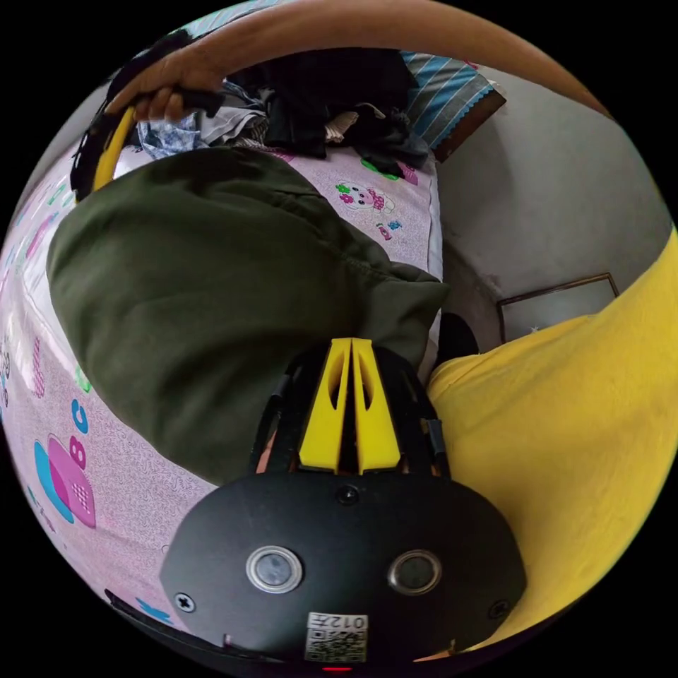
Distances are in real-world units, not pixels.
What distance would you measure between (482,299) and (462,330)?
1.76 metres

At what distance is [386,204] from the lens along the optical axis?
0.42m

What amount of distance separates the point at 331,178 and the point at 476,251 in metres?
2.21

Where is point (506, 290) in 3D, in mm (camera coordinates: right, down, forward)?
(2215, -736, 2043)

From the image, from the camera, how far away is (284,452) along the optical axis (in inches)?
2.48

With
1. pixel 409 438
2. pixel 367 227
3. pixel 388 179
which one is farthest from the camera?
pixel 388 179

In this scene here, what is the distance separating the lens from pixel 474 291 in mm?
1990

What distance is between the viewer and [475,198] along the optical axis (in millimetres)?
1288

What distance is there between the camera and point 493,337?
2.01 m

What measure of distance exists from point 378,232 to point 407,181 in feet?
1.26

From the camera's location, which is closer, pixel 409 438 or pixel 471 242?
pixel 409 438

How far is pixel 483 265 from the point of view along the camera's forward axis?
1.91m

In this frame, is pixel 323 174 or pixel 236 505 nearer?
pixel 236 505

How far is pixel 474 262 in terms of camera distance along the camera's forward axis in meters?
1.94

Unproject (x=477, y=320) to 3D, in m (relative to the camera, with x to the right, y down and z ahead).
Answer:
(1.522, -0.276, 1.896)

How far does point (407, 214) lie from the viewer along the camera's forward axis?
1.441 ft

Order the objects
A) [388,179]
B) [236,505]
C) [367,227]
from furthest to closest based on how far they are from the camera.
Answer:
1. [388,179]
2. [367,227]
3. [236,505]

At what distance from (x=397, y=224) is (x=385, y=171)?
27.4cm

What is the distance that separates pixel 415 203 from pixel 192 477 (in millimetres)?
764

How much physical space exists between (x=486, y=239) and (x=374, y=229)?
83.78 inches

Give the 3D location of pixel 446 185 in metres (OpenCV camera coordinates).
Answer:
(0.972, -1.472, 1.313)

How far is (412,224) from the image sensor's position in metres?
0.43

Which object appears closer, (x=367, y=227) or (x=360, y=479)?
(x=360, y=479)
